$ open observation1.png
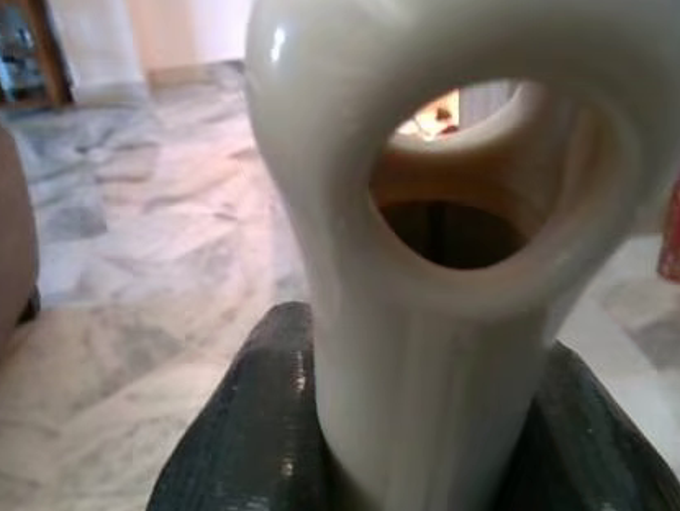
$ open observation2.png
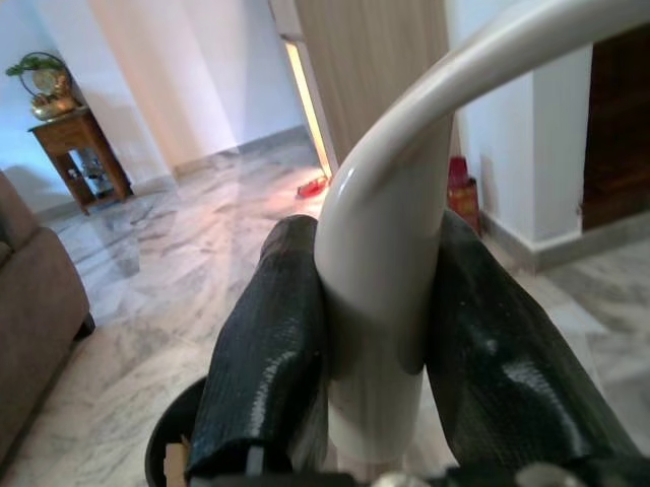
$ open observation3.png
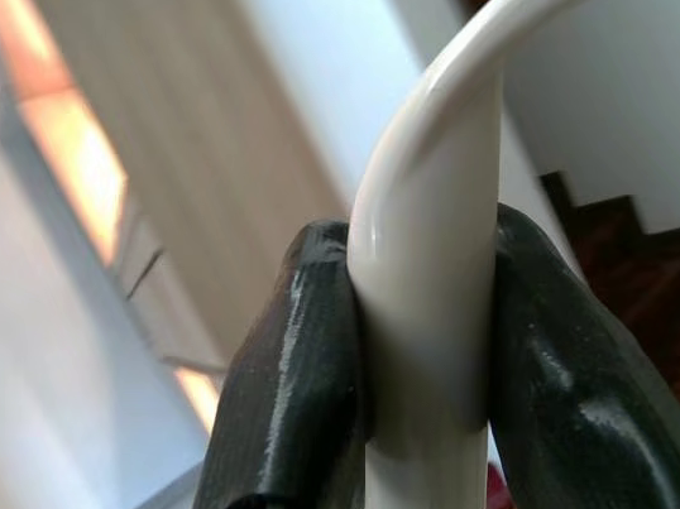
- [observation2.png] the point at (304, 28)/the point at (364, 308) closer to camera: The point at (364, 308)
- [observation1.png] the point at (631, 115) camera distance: 6.8 centimeters
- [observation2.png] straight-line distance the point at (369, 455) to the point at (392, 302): 5.0 centimeters
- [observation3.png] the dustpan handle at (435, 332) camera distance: 6.8 centimeters
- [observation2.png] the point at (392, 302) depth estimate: 6.7 centimeters
